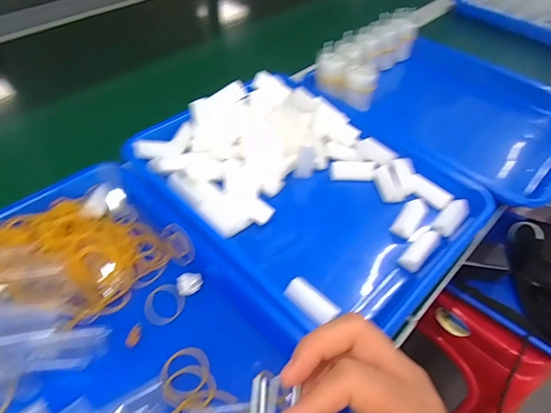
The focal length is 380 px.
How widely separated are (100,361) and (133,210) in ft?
0.485

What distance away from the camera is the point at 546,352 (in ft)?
1.864

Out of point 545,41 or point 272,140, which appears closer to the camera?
point 272,140

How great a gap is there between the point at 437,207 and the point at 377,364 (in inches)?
9.92

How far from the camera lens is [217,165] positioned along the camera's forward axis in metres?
0.415

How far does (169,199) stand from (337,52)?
11.70 inches

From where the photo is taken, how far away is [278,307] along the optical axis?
0.981 ft

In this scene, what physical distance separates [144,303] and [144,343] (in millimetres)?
36

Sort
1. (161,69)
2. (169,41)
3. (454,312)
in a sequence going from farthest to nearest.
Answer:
(161,69) → (169,41) → (454,312)

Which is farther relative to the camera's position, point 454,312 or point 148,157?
point 454,312

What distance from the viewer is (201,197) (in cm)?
38.8

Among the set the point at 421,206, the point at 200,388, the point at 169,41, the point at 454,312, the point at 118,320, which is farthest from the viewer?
the point at 169,41

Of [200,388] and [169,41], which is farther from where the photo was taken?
[169,41]

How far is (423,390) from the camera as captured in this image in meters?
0.192

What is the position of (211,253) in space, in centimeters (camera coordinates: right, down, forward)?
(-5.6, 4.1, 33.6)

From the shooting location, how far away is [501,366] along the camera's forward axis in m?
0.616

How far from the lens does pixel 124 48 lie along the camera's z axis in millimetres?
2453

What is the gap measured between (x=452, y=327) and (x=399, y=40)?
480mm

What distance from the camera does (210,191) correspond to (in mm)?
393

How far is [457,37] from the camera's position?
0.823 meters

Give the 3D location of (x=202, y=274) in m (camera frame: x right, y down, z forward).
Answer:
(-0.064, 0.060, 0.336)

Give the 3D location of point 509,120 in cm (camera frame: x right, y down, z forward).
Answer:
(34.1, -12.6, 55.9)

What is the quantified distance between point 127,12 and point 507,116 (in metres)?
2.265
